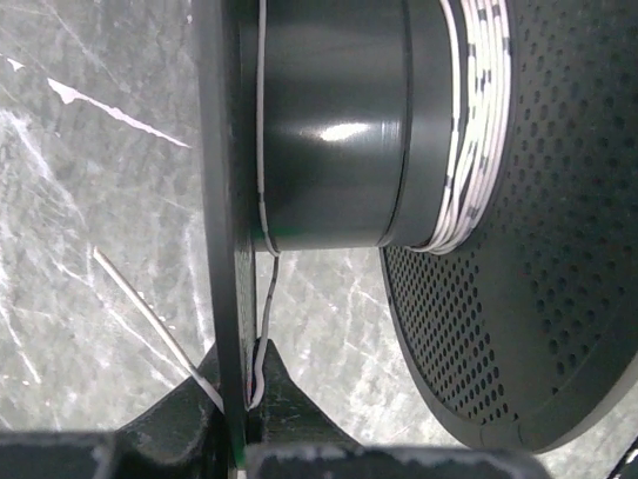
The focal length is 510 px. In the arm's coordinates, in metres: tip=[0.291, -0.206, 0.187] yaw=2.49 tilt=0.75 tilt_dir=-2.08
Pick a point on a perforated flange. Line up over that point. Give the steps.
Perforated flange: pixel (528, 312)
Where the gripper would land: (300, 274)
Gap right in the picture: about 0.069 m
Gap up in the picture: about 0.017 m (measured in the arm's xy plane; from this camera angle, the point appears below the landing spot)
Picture right, in the arm's axes = (cos(yaw), sin(yaw)) = (cos(2.49), sin(2.49)) = (-0.795, 0.606)
Picture up, in the arm's axes = (-sin(yaw), cos(yaw)) = (-0.606, -0.795)
Move = gap right * picture right + gap up * picture up = 0.069 * (-0.795, 0.606) + 0.017 * (-0.606, -0.795) = (-0.065, 0.028) m
Goal = tip + move = (0.291, -0.206) + (-0.065, 0.028) = (0.226, -0.178) m
Distance to move = sqrt((-0.065)^2 + 0.028^2) = 0.071 m
Lined up before the move (within 0.02 m)? 0.071 >= 0.02, so no
